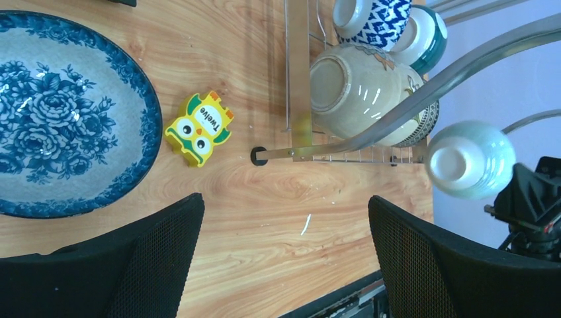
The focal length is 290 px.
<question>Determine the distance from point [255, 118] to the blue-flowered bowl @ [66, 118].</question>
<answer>7.4 in</answer>
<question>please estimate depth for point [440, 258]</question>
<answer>3.1 in</answer>
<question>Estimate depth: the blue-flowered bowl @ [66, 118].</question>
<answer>8.1 in</answer>
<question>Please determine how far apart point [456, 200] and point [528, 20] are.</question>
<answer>19.0 in</answer>
